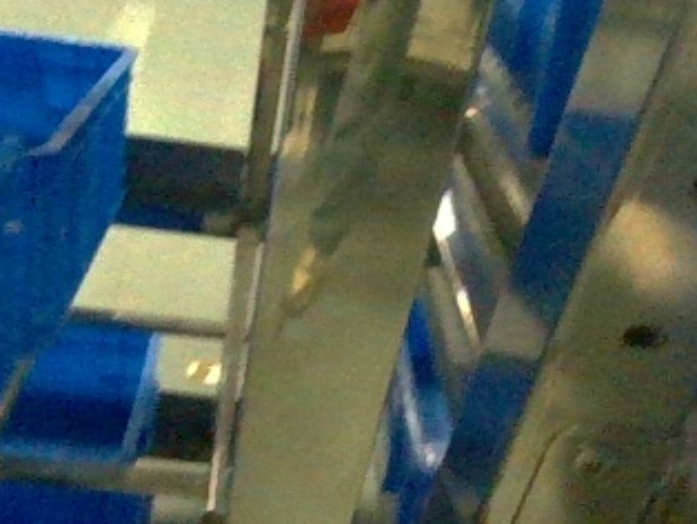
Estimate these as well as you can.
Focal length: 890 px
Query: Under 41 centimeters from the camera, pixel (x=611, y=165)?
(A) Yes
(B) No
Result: A
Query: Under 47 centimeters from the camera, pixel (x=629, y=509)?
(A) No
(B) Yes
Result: B
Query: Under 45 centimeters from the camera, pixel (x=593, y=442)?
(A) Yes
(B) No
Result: A
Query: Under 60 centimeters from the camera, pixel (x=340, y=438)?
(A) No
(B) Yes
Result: B
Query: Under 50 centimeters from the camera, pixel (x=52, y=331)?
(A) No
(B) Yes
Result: A
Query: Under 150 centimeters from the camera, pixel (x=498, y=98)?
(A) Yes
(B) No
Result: A
